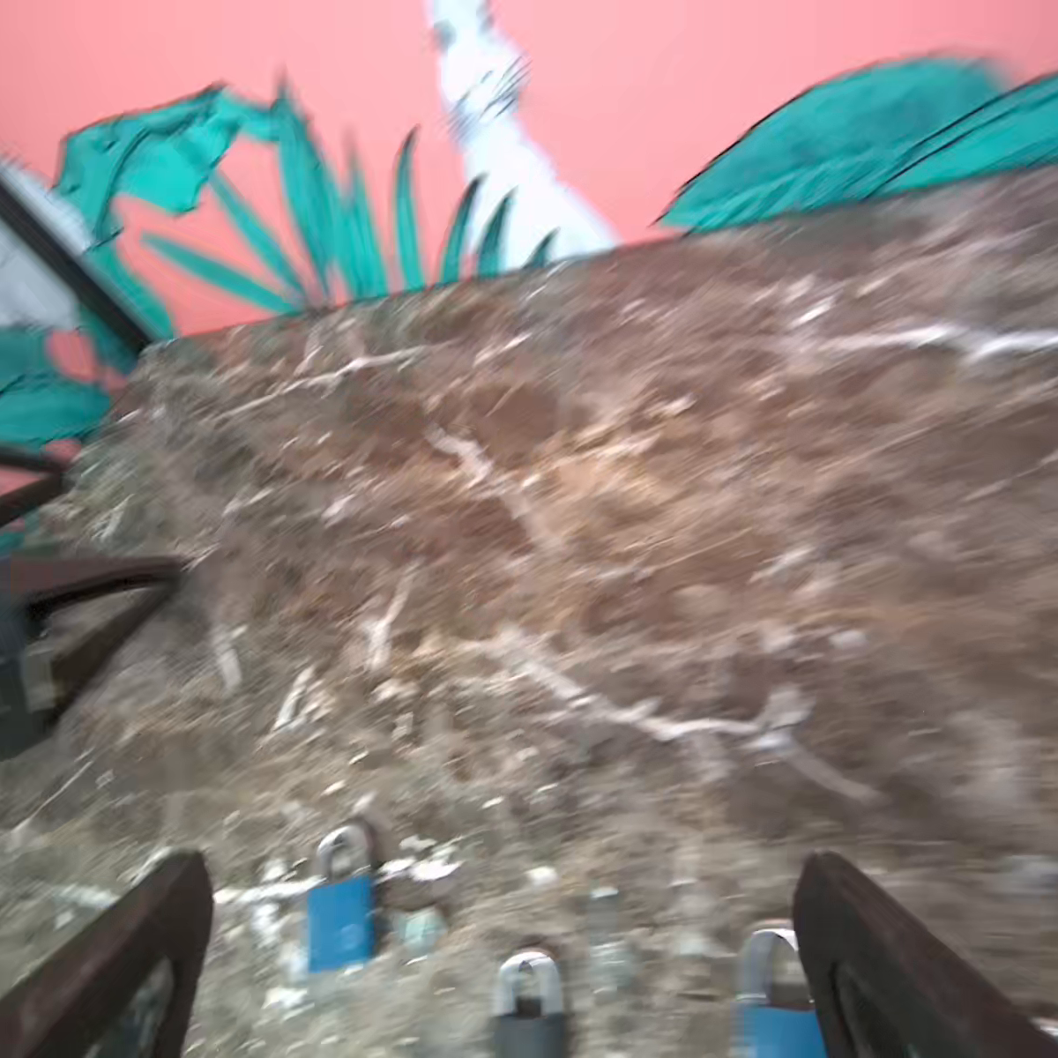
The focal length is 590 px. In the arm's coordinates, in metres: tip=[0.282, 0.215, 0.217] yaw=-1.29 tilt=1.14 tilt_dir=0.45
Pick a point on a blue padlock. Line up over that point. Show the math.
Blue padlock: at (342, 901)
Going straight down, the gripper lands at: (664, 967)
Offset right in the image ≈ -0.153 m
Offset up in the image ≈ 0.030 m
Image right, in the arm's axes = (cos(yaw), sin(yaw)) = (cos(-1.29), sin(-1.29)) = (0.277, -0.961)
Image up, in the arm's axes = (-sin(yaw), cos(yaw)) = (0.961, 0.277)
Move = offset right × image right + offset up × image up = -0.153 × (0.277, -0.961) + 0.030 × (0.961, 0.277) = (-0.014, 0.155) m
Target = tip + move = (0.282, 0.215) + (-0.014, 0.155) = (0.268, 0.370) m
Distance to move = √((-0.014)² + 0.155²) = 0.156 m
Lined up already (within 0.02 m)? 0.156 ≥ 0.02, so no
